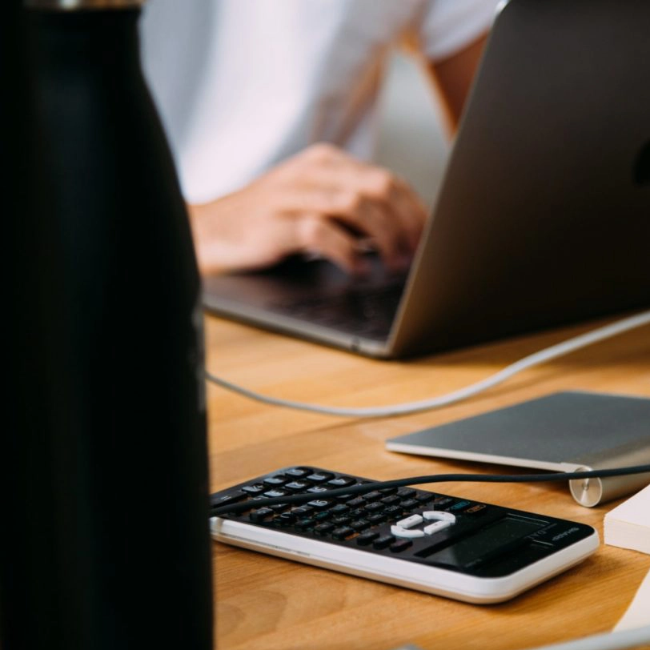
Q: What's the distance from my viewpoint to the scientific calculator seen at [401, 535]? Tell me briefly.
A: The z-distance from the camera to the scientific calculator seen at [401, 535] is 64.8 centimeters.
